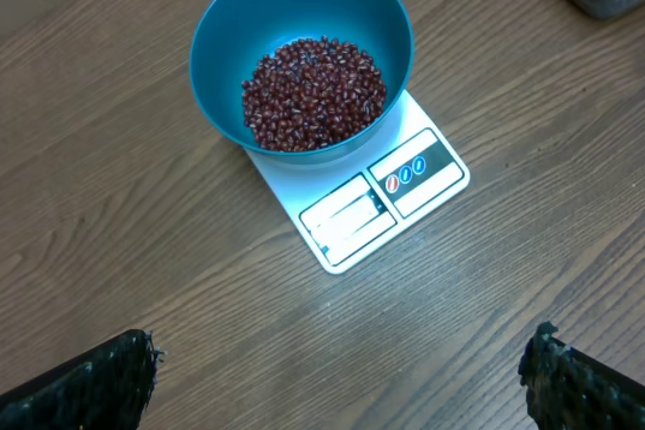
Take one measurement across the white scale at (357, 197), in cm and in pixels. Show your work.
Actual span: about 15.4 cm
Edges: (288, 216), (431, 120)
Apparent span = sqrt((431 - 288)^2 + (216 - 120)^2) = 172 px
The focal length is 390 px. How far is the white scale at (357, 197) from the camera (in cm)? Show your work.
Depth = focal length * actual span / apparent span = 390 * 15.4 / 172 = 34.9 cm
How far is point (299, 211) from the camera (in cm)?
34.4
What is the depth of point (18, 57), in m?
0.445
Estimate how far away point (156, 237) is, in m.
0.373
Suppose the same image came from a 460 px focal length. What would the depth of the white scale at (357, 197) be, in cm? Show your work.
Depth = focal length * actual span / apparent span = 460 * 15.4 / 172 = 41.2 cm
